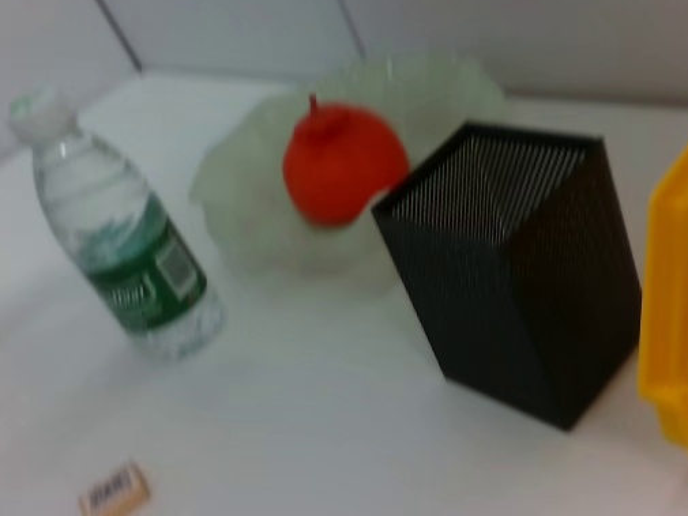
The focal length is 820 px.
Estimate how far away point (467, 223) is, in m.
0.40
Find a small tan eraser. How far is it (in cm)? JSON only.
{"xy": [123, 492], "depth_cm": 41.3}
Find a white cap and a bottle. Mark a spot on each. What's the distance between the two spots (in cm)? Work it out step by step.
White cap: pixel (41, 115), depth ~ 42.7 cm
Bottle: pixel (105, 215), depth ~ 45.3 cm
Difference in the image plane ~ 5.9 cm
Depth difference = 45.3 - 42.7 = 2.6 cm
Distance = sqrt(difference in the image plane**2 + depth difference**2) = sqrt(5.9**2 + 2.6**2) = 6.4 cm
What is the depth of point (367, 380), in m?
0.43
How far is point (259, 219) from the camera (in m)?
0.56
